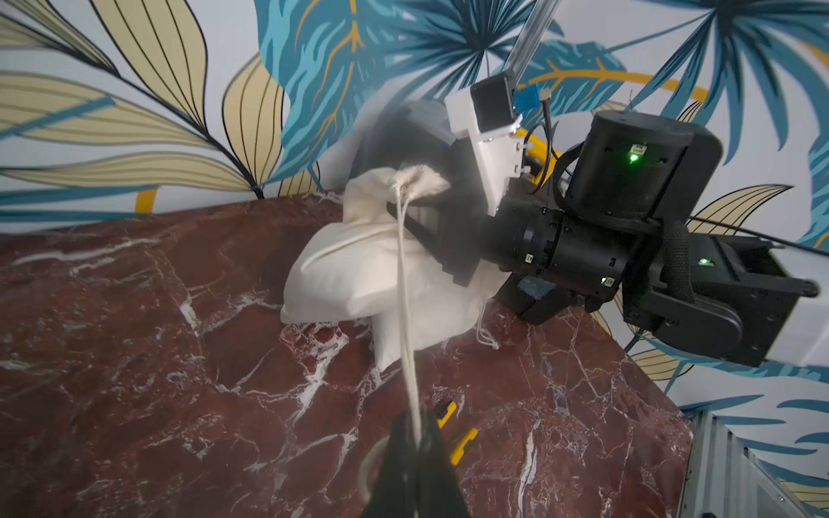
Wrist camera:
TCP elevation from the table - 27 centimeters.
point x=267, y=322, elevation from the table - 0 centimeters.
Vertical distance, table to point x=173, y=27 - 21 centimeters.
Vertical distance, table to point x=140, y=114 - 13 centimeters.
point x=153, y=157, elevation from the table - 8 centimeters.
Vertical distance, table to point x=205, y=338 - 0 centimeters.
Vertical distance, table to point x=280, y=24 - 23 centimeters.
